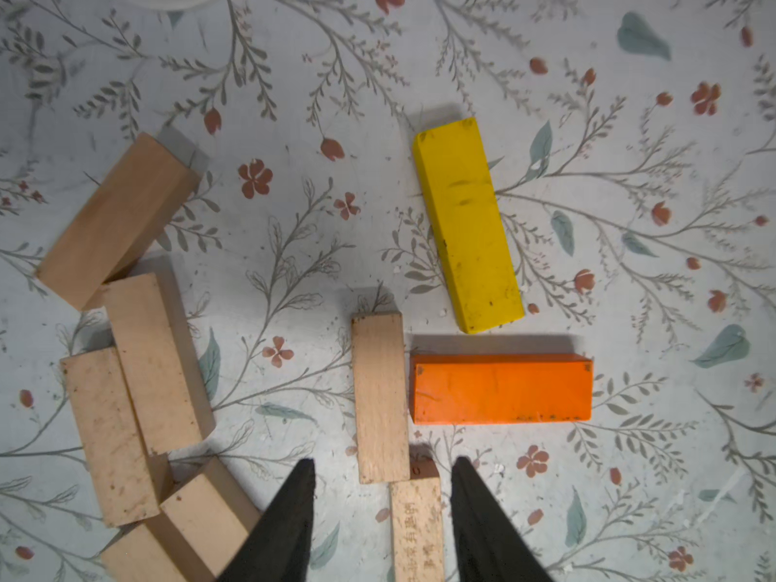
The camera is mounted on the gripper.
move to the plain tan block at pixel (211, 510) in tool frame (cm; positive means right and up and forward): -7.7, -6.3, 2.8
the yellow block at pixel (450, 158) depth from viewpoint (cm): 14.7
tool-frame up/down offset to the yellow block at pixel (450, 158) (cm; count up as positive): 7.0
